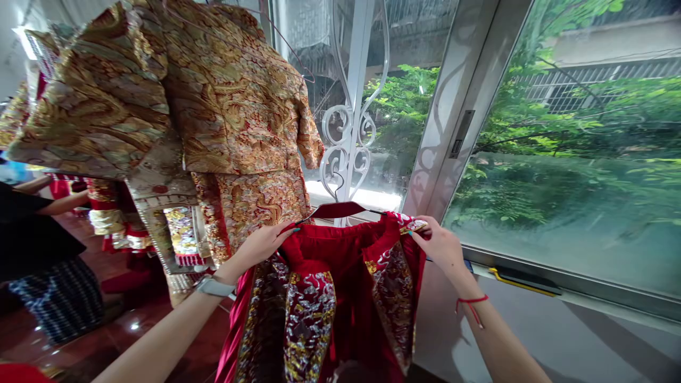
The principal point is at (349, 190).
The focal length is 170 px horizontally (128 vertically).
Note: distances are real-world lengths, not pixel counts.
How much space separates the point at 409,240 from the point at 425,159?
1.215 ft

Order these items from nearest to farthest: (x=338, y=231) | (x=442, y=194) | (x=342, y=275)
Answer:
(x=338, y=231) → (x=342, y=275) → (x=442, y=194)

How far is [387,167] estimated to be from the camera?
68.4cm

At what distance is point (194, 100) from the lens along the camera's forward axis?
1.168 feet

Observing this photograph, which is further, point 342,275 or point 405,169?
point 405,169

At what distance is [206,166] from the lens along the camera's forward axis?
1.349 ft

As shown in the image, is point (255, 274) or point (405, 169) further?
point (405, 169)

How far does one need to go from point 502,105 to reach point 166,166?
2840mm

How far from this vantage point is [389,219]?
1.289ft

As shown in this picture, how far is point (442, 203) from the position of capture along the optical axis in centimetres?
63.3

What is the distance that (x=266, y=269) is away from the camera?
1.205 feet

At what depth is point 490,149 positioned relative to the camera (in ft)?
8.623

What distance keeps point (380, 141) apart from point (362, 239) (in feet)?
12.618

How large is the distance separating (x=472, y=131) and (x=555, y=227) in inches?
18.76

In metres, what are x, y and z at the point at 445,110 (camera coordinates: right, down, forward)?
(0.292, -0.321, 0.518)

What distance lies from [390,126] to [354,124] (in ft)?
11.449

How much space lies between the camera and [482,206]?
2052 millimetres

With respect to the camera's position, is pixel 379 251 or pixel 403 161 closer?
pixel 379 251

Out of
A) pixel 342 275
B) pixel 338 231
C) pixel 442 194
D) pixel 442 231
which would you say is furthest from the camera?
pixel 442 194

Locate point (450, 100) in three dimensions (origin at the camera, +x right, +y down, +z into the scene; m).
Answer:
(0.296, -0.347, 0.500)

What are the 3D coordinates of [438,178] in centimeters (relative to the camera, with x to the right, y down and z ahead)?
(31.2, -5.1, 60.3)

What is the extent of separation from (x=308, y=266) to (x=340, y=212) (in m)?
0.174

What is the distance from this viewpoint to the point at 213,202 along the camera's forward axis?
476mm
